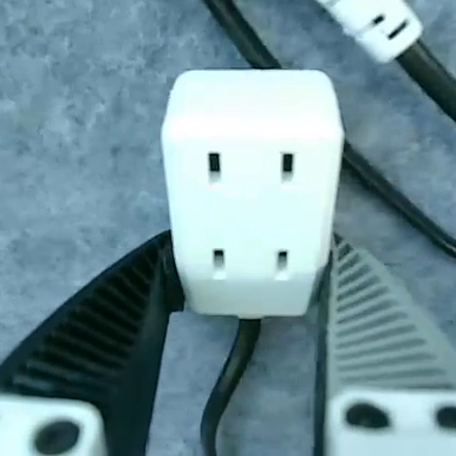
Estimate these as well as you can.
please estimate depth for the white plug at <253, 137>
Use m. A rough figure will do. Roughly 0.09 meters from the viewpoint.
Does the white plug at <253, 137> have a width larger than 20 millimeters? yes
